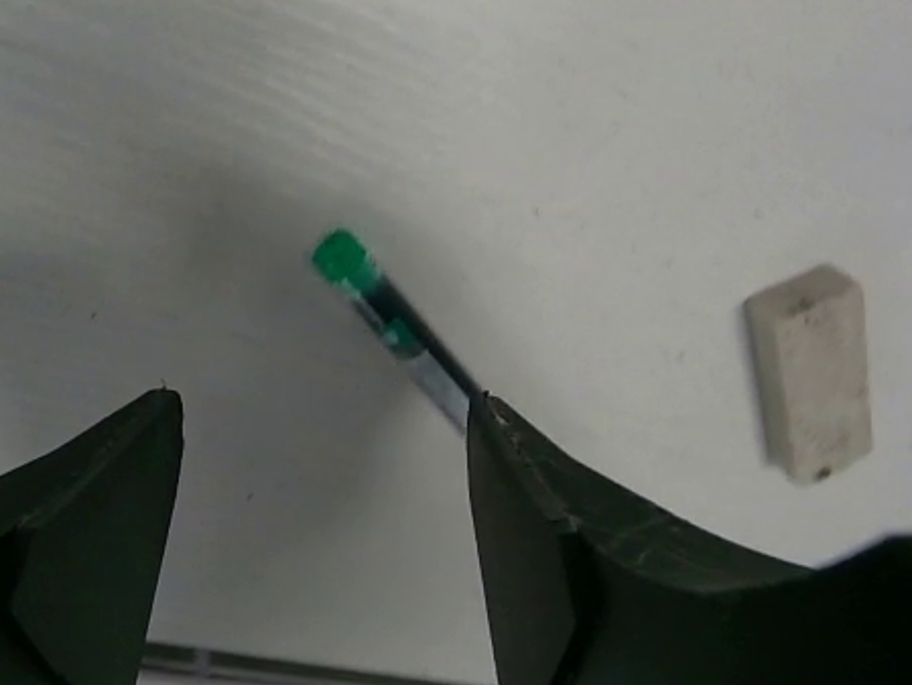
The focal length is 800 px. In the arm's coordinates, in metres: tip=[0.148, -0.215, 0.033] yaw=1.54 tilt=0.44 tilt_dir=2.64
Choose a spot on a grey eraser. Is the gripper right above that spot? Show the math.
Grey eraser: pixel (803, 322)
Spot straight below the gripper: (302, 352)
Gap right in the image ≈ 0.107 m
Gap up in the image ≈ 0.004 m
Image right, in the arm's axes = (cos(yaw), sin(yaw)) = (cos(1.54), sin(1.54)) = (0.031, 1.000)
Image up, in the arm's axes = (-sin(yaw), cos(yaw)) = (-1.000, 0.031)
Move = gap right * image right + gap up * image up = 0.107 * (0.031, 1.000) + 0.004 * (-1.000, 0.031) = (-0.001, 0.107) m
Target = tip + move = (0.148, -0.215) + (-0.001, 0.107) = (0.147, -0.108) m
Length of the move = sqrt((-0.001)^2 + 0.107^2) = 0.107 m
Lined up (within 0.02 m)? 0.107 >= 0.02, so no
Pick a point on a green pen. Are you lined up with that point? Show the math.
Green pen: pixel (344, 261)
Spot straight below the gripper: (302, 352)
Gap right in the image ≈ 0.008 m
Gap up in the image ≈ 0.023 m
Image right, in the arm's axes = (cos(yaw), sin(yaw)) = (cos(1.54), sin(1.54)) = (0.031, 1.000)
Image up, in the arm's axes = (-sin(yaw), cos(yaw)) = (-1.000, 0.031)
Move = gap right * image right + gap up * image up = 0.008 * (0.031, 1.000) + 0.023 * (-1.000, 0.031) = (-0.023, 0.009) m
Target = tip + move = (0.148, -0.215) + (-0.023, 0.009) = (0.125, -0.206) m
Length of the move = sqrt((-0.023)^2 + 0.009^2) = 0.025 m
Lined up (within 0.02 m)? 0.025 >= 0.02, so no
